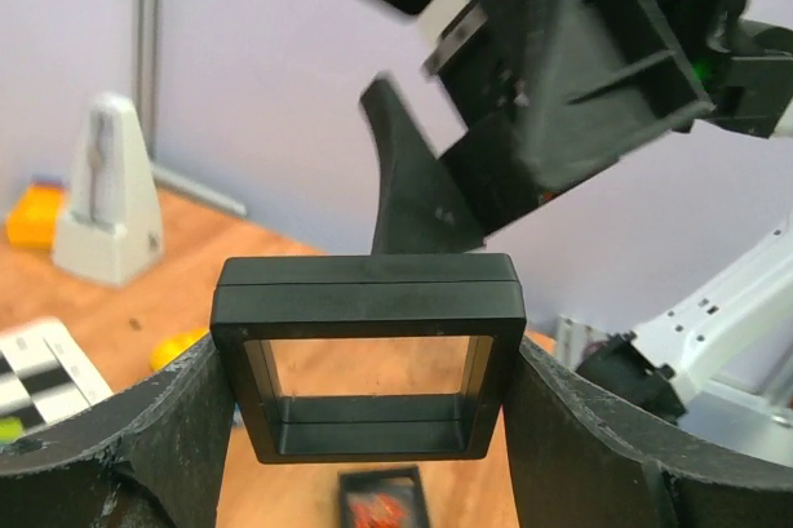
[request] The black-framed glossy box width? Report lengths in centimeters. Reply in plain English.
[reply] The width across the black-framed glossy box works out to 6.6 cm.
